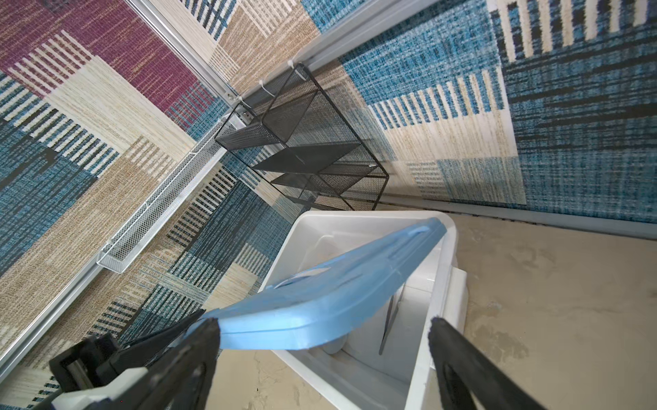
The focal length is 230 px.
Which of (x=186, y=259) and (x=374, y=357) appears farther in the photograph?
(x=186, y=259)

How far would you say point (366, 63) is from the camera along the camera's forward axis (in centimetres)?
37.4

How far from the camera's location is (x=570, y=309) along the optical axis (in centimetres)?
29.7

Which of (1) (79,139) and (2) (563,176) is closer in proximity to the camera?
(2) (563,176)

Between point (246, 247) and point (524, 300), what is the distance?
71.4 centimetres

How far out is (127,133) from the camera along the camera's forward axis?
57.7 centimetres

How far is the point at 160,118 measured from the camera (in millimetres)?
615

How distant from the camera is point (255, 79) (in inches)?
22.45

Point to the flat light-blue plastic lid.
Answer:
[338,284]

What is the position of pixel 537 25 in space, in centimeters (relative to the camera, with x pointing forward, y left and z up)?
(23.3, -21.5, 16.7)

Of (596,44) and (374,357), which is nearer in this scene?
(596,44)

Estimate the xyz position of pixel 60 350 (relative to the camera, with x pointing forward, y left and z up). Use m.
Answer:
(0.543, 0.622, -0.327)

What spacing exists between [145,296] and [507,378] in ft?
2.655

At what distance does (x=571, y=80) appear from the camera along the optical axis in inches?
9.94

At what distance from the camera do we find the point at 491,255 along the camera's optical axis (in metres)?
0.391

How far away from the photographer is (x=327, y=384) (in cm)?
26.5

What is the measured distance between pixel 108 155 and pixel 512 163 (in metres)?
0.846

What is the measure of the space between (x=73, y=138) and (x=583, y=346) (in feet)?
3.135
